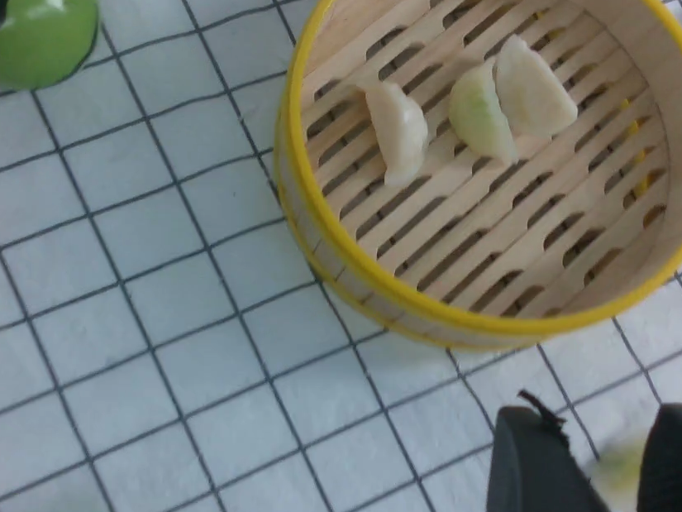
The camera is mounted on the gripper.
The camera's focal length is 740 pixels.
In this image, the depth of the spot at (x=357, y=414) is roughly 39 centimetres.
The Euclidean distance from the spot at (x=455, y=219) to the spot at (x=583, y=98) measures 10 centimetres.
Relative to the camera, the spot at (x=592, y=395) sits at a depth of 42 centimetres.
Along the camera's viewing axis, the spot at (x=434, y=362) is 40 centimetres out.
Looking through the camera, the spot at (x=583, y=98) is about 43 centimetres away.
